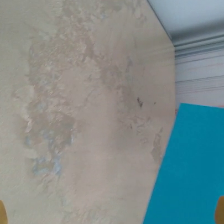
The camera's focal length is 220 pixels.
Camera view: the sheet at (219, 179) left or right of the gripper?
right
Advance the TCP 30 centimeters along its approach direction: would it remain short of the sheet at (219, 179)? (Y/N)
N
